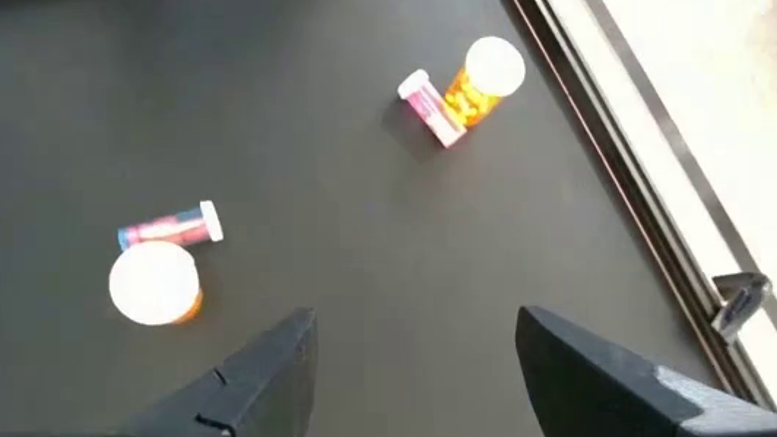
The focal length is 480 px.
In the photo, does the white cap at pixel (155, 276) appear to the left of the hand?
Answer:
yes
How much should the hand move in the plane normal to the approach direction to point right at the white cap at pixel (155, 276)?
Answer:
13.9 cm left and 5.0 cm down
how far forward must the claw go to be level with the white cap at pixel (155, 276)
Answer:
approximately 14.7 cm
